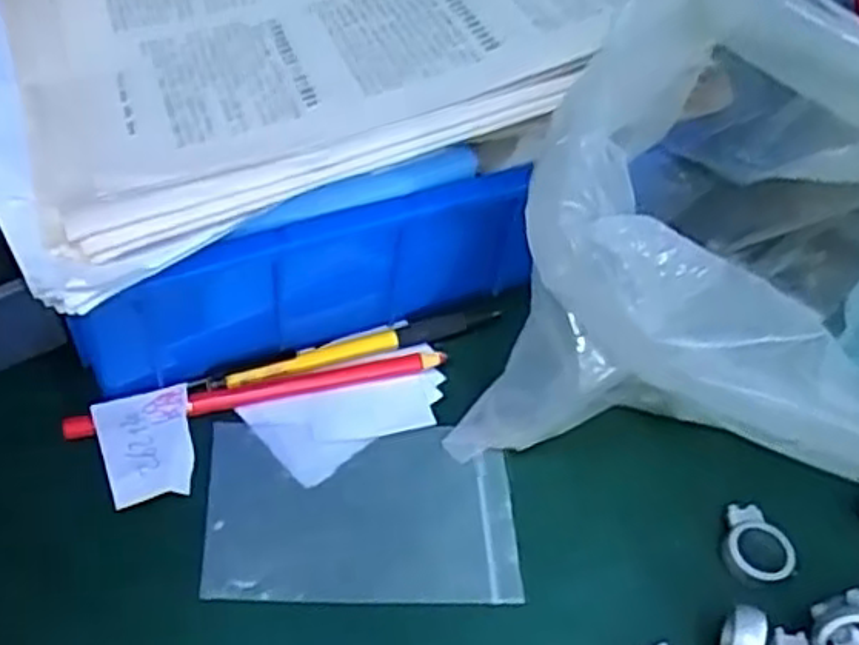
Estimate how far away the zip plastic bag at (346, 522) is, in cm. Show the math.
Opposite edges: (207, 511), (513, 520)
Actual size across the line of sight ≈ 12.5 cm
Size in the image = √((513 − 207)² + (520 − 511)²) = 306 px
Focal length ≈ 890 px
Distance = focal length × actual size ÷ size in the image = 890 × 12.5 ÷ 306 = 36.4 cm
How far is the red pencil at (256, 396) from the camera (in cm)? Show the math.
Opposite edges: (63, 430), (447, 358)
Actual size across the line of sight ≈ 17.3 cm
Size in the image = √((447 − 63)² + (430 − 358)²) = 391 px
Distance = focal length × actual size ÷ size in the image = 890 × 17.3 ÷ 391 = 39.4 cm
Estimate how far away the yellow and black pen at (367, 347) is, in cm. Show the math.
Opposite edges: (197, 385), (498, 312)
Actual size across the line of sight ≈ 14.3 cm
Size in the image = √((498 − 197)² + (385 − 312)²) = 310 px
Distance = focal length × actual size ÷ size in the image = 890 × 14.3 ÷ 310 = 41.1 cm
